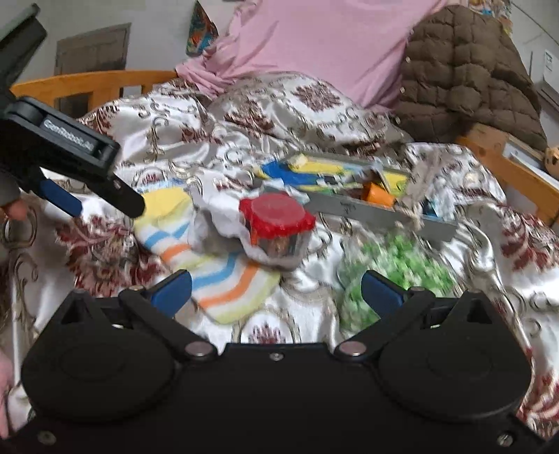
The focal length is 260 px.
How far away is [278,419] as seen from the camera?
4.1cm

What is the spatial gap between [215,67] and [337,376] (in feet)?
3.988

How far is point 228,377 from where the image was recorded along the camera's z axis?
0.167 feet

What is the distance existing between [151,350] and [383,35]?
1.476 metres

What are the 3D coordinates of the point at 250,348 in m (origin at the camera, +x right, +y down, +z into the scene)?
(-0.009, 0.030, 0.062)

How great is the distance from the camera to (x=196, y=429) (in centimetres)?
3.7

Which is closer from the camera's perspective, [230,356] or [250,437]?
[250,437]

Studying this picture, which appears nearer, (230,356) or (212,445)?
(212,445)

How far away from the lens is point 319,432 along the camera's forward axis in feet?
0.125

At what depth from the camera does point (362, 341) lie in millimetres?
64

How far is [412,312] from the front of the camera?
0.075 metres

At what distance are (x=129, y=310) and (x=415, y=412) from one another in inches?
3.44

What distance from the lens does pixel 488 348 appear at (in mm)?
50

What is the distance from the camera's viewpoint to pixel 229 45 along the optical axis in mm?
942

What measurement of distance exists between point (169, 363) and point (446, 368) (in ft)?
0.218

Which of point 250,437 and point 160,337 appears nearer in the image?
point 250,437

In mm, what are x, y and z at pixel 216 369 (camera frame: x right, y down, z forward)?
(-16, 32, 54)

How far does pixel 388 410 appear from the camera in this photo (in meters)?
0.041

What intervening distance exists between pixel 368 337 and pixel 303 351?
0.019 meters

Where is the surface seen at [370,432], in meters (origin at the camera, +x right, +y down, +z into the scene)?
(0.017, 0.038, 0.037)

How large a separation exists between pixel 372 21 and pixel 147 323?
1.484m
